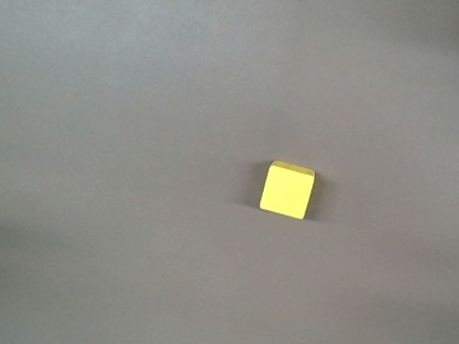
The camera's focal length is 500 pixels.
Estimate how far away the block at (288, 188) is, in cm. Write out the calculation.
Actual size ≈ 5.7 cm
Opposite edges: (281, 215), (295, 164)
Size in pixels = √((295 - 281)² + (215 - 164)²) = 53 px
Distance from the camera = focal length · actual size / size in pixels = 500 · 5.7 / 53 = 53.8 cm
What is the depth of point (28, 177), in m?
0.594
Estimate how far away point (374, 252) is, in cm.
59.5
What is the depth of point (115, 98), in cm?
57.2
